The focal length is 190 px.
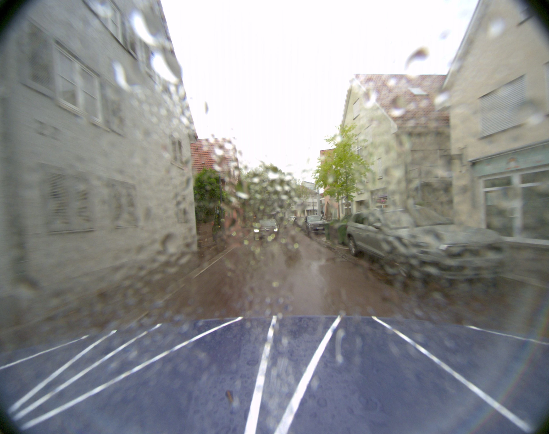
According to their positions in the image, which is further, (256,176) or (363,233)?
(256,176)

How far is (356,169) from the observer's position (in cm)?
935

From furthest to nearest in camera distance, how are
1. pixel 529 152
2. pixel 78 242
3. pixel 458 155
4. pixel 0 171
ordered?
1. pixel 458 155
2. pixel 529 152
3. pixel 78 242
4. pixel 0 171

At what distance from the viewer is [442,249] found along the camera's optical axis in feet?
11.5

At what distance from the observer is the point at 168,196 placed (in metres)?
7.53

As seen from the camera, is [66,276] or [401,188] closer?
[66,276]

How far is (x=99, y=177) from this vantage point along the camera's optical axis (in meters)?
4.60

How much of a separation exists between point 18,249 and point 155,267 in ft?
12.0

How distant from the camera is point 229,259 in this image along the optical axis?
783 cm

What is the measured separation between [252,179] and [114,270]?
39.3 m

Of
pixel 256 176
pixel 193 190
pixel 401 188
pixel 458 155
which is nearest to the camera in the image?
pixel 458 155

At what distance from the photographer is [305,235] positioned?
1667 cm

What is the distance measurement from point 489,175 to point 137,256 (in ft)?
38.4

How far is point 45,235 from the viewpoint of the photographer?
135 inches

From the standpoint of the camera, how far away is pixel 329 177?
1067cm

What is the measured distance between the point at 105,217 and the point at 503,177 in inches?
464

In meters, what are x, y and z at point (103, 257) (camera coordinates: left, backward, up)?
(4.07, -4.57, -0.90)

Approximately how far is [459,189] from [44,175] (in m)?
12.2

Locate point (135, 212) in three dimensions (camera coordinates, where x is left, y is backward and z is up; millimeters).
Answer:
(4147, -5686, 209)

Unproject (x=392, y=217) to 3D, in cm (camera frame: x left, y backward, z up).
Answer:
(-307, -508, 5)

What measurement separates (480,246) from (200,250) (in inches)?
413

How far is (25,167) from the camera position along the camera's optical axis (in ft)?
10.6

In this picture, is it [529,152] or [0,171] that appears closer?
[0,171]
